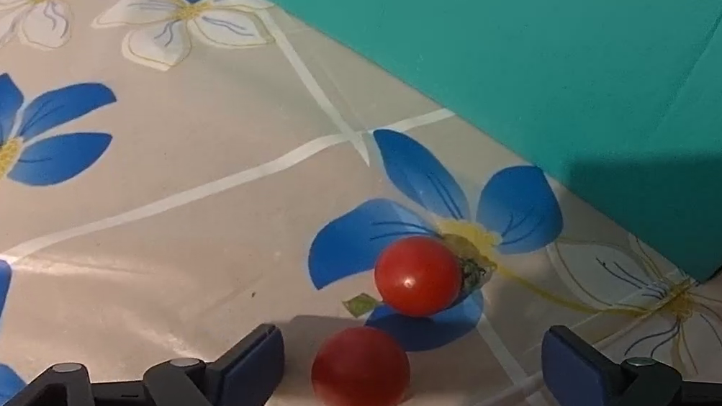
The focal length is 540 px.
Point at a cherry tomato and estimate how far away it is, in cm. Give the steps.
Location: (358, 367)
Edge pixels: (312, 372), (409, 372)
Span in the image = 409 − 312 = 97 px
Physical span ≈ 2.8 cm
Distance from the camera = focal length × physical span ÷ span in the image = 540 × 2.8 ÷ 97 = 15.6 cm
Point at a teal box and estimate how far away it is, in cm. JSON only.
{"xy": [638, 33], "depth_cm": 16.1}
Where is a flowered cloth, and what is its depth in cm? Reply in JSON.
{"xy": [91, 153], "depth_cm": 19.9}
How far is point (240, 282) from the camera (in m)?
0.176
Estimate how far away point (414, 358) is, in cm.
16.8
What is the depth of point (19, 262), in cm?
16.3
